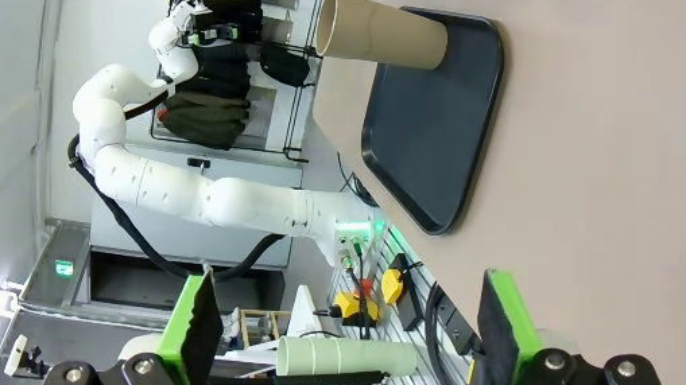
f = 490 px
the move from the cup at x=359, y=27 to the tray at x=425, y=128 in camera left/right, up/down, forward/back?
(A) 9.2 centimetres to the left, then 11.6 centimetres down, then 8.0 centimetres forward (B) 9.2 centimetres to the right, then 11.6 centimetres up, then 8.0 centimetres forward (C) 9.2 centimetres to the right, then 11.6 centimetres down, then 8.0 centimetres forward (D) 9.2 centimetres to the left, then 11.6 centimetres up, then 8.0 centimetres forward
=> C
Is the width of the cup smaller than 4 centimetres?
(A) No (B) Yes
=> A
